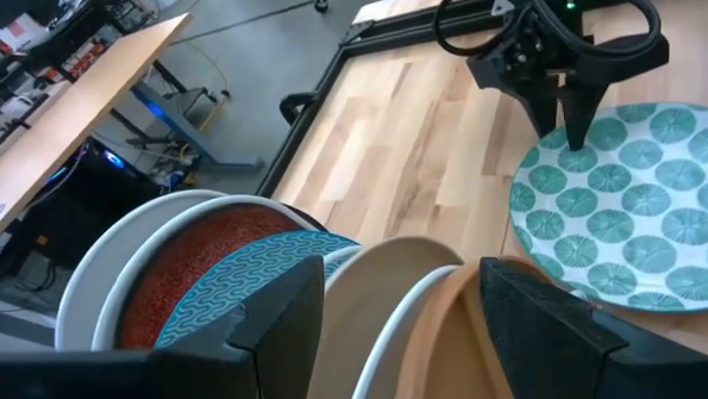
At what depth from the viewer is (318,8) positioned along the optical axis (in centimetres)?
314.5

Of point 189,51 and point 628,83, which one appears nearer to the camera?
point 628,83

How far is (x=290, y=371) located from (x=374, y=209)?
0.414 m

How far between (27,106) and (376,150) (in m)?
2.273

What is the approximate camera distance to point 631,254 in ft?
1.014

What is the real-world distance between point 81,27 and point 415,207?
2828mm

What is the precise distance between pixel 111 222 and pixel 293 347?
8.575ft

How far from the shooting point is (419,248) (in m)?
0.265

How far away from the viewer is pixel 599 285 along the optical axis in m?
0.302

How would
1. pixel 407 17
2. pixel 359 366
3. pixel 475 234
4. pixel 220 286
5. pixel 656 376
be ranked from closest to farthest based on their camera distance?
pixel 656 376 → pixel 359 366 → pixel 220 286 → pixel 475 234 → pixel 407 17

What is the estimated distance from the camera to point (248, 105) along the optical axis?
9.314ft

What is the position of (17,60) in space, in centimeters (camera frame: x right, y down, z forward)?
(-192.8, -79.7, 227.1)

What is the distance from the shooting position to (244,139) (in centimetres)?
257.8

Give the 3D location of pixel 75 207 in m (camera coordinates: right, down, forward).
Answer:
(-1.474, 0.045, 2.076)

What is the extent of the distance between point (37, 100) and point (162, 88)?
1.196m

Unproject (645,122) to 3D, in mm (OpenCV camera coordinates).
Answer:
(288, -76, 368)

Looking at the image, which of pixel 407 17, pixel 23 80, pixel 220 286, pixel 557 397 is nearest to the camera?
pixel 557 397

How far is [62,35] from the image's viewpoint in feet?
7.633

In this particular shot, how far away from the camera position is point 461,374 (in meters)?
0.210

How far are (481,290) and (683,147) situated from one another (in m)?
0.363

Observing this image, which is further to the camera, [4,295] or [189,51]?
[189,51]

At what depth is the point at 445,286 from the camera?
0.211m

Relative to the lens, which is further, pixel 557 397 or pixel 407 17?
pixel 407 17
